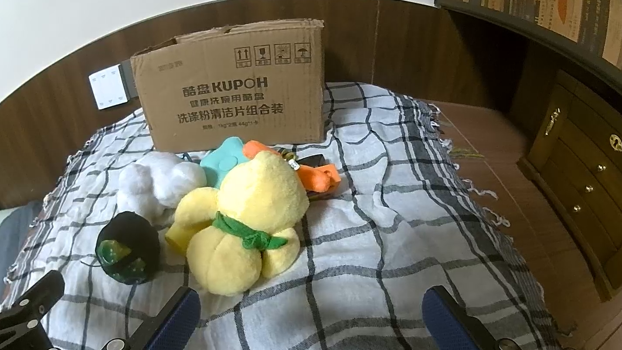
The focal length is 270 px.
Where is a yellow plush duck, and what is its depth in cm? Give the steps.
Pixel: (246, 226)
Endpoints: (187, 259), (305, 192)
Size in the image = √((305 − 187)² + (259 − 192)²) = 136 px
Real size ≈ 10.3 cm
Depth = focal length × real size ÷ size in the image = 270 × 10.3 ÷ 136 = 20.4 cm
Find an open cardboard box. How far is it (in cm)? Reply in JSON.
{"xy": [237, 95], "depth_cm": 28.2}
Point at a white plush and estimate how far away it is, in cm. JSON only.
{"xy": [159, 182], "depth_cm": 23.0}
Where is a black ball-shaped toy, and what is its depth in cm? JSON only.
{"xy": [130, 248], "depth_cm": 17.9}
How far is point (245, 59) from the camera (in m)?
0.252
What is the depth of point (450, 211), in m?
0.252
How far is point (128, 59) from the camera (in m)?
0.372
